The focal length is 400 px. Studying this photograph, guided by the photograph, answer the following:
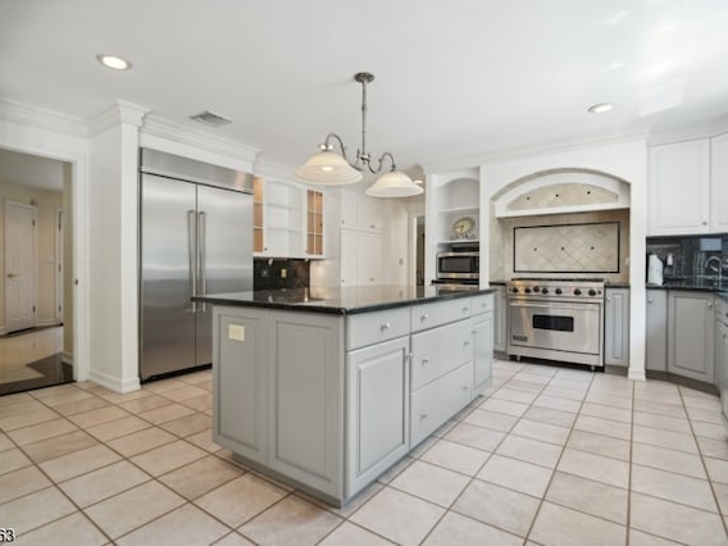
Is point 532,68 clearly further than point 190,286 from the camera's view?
No

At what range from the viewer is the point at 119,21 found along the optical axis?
2.14 metres

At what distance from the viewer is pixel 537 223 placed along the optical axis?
15.9 feet

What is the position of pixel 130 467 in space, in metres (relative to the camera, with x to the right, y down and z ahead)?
(-1.25, 1.04, 2.09)

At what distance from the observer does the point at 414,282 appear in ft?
24.5

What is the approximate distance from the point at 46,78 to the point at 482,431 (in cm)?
388

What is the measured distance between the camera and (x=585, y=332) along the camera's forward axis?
13.5 feet

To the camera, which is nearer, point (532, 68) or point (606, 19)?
point (606, 19)

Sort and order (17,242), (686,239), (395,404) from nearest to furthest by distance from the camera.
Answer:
(395,404) → (686,239) → (17,242)

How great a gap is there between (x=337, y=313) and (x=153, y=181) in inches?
109

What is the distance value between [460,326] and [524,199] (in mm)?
2478

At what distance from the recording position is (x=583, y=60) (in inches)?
101

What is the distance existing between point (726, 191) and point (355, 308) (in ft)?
12.7

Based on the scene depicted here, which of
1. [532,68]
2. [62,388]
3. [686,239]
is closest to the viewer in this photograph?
[532,68]

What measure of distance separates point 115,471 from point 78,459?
1.00 ft

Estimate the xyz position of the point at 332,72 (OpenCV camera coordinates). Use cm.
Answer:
(-22, -137, 271)

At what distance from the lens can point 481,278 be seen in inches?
186

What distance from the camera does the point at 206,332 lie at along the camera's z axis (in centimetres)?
404

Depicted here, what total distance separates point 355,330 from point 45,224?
7.30 metres

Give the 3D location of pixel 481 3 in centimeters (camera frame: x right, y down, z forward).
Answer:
(59, -136, 201)

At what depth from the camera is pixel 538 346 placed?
4.37 meters

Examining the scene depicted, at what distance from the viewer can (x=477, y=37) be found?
2.31 m

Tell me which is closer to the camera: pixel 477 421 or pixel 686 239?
pixel 477 421
